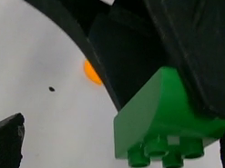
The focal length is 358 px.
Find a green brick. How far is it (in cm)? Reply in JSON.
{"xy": [165, 120], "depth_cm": 12.6}
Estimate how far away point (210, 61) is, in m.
0.126
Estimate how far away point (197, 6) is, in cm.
13.3
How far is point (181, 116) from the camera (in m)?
0.126
